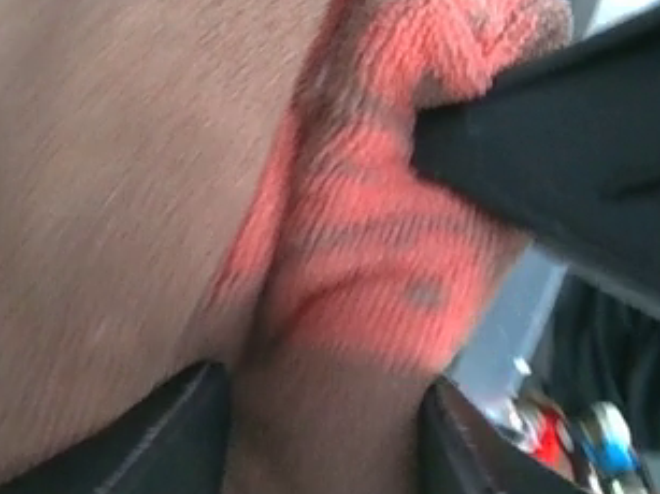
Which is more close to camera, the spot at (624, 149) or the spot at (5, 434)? the spot at (5, 434)
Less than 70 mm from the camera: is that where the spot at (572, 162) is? no
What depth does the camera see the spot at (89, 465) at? roughly 97 mm
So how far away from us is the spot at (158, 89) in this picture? roughly 118 mm
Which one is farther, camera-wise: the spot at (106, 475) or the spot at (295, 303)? the spot at (295, 303)
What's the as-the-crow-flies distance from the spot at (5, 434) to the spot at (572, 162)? roughly 92 mm
